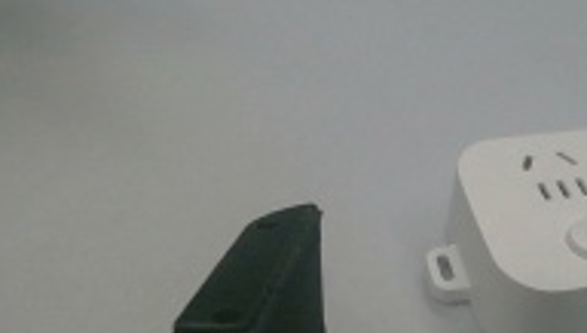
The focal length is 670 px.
How far is the point at (273, 108) from me, looking through this camera (m)? Tell me briefly.
Answer:
Somewhere near 0.289 m.
Is the point at (264, 74) nearer to the camera than the point at (475, 181), or the other way round? Tell me briefly.
Answer:
the point at (475, 181)
Distance from camera: which is greater, the point at (59, 184) or the point at (353, 322)? Answer in a sentence.
Answer:
I'd go with the point at (59, 184).
Tell me how far into the scene the point at (105, 117) sits, measured from the camera. Give it in m. Answer in a sentence.
Answer:
I'd say 0.290 m.
depth of the point at (466, 206)
Give it in m. Tell me briefly.
Answer:
Around 0.196 m.
